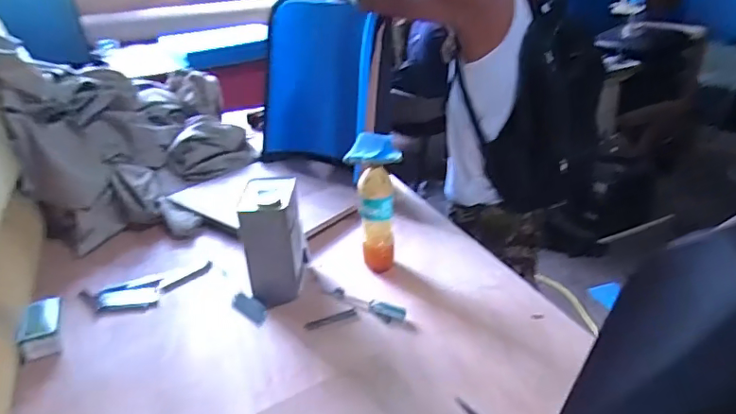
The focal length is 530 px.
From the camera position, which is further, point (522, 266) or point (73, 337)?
point (522, 266)

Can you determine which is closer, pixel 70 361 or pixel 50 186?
pixel 70 361

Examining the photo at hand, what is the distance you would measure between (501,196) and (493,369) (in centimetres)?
56.5

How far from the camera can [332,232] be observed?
137.2 cm

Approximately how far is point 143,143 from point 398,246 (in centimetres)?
102.0

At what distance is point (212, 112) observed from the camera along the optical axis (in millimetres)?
2056

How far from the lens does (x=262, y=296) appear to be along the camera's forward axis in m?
1.14

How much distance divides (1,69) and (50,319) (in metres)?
0.91

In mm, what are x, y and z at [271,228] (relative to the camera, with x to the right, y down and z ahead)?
(-200, 44, 1099)

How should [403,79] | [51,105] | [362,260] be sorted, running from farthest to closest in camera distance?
[403,79] → [51,105] → [362,260]

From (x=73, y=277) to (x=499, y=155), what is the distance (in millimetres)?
1099

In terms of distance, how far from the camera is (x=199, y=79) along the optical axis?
6.757 ft

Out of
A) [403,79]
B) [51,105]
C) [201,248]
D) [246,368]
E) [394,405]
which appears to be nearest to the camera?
[394,405]

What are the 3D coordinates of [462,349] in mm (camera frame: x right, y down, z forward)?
(181, 274, 1013)

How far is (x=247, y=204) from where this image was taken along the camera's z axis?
1.11 m

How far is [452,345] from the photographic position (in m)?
1.02

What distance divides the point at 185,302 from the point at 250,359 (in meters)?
0.27

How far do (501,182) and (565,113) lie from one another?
246 mm

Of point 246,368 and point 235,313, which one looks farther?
point 235,313

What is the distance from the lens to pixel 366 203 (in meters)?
1.19

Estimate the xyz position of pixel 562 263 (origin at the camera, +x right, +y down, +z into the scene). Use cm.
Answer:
(98.4, 28.5, 266.5)

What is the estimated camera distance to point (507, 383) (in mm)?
926

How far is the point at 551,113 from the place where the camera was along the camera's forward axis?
124.7 cm
